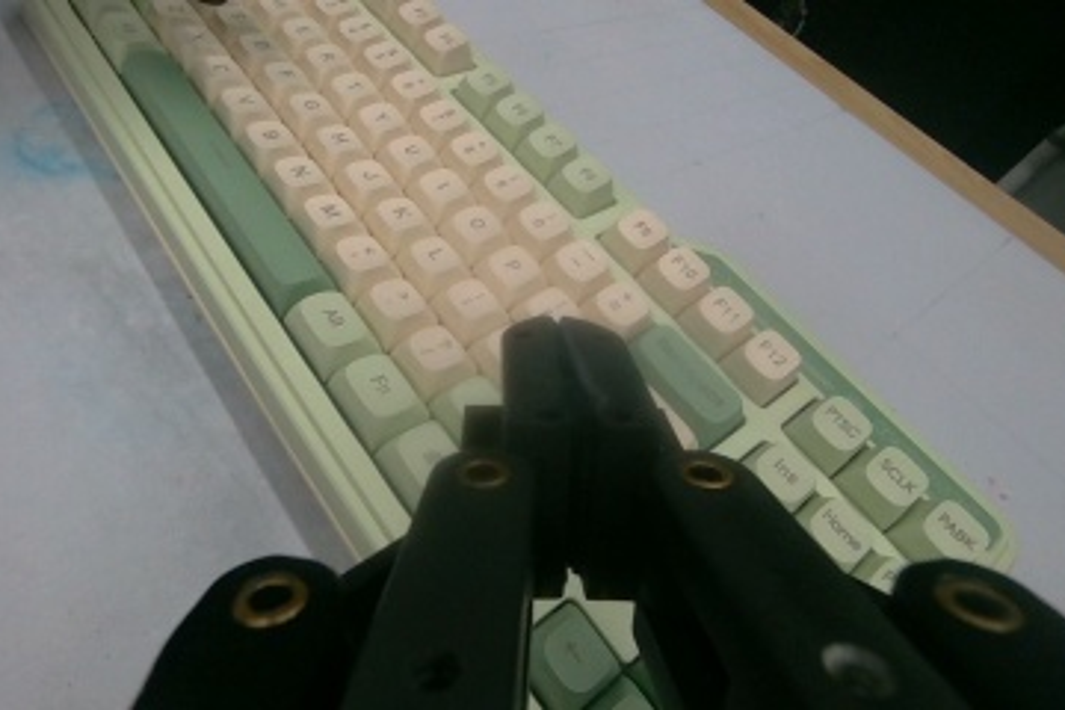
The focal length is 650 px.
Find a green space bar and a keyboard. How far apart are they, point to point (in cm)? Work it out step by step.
Green space bar: at (258, 232), depth ≈ 18.1 cm
Keyboard: at (389, 214), depth ≈ 19.5 cm
Difference in the image plane ≈ 3.5 cm
Depth difference = 19.5 - 18.1 = 1.4 cm
Distance = sqrt(difference in the image plane^2 + depth difference^2) = sqrt(3.5^2 + 1.4^2) = 3.8 cm
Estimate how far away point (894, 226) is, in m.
0.328
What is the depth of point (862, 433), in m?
0.177
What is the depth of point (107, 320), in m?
0.184
